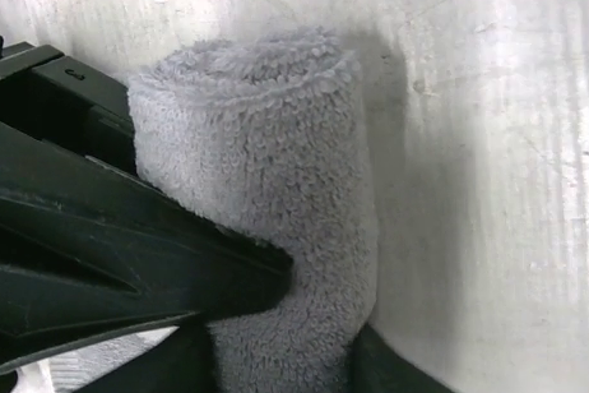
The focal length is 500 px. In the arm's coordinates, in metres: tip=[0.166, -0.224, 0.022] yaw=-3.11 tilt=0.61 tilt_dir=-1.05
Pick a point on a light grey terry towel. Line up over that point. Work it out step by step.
Light grey terry towel: pixel (249, 130)
Spot straight below the gripper: (282, 322)
Error right in the picture ≈ 0.006 m (as if seen from straight overhead; perspective puts the point's pixel left of the landing spot)
Error up in the picture ≈ 0.058 m
Picture right, in the arm's axes = (cos(yaw), sin(yaw)) = (cos(-3.11), sin(-3.11)) = (-1.000, -0.032)
Picture up, in the arm's axes = (-sin(yaw), cos(yaw)) = (0.032, -1.000)
Move = error right · picture right + error up · picture up = 0.006 · (-1.000, -0.032) + 0.058 · (0.032, -1.000) = (-0.004, -0.058) m
Goal = tip + move = (0.166, -0.224) + (-0.004, -0.058) = (0.162, -0.282) m
Length of the move = √((-0.004)² + (-0.058)²) = 0.058 m
Lined up before moving (within 0.02 m)? 0.058 ≥ 0.02, so no
